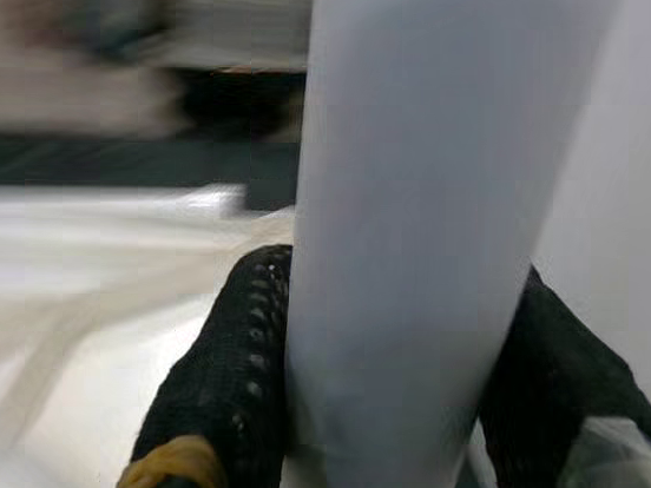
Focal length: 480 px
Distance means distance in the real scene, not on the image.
the point at column 270, row 483 ↔ the point at column 511, row 477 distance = 3 cm.
the point at column 270, row 483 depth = 6 cm.
camera-to-point at column 488, row 336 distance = 6 cm.
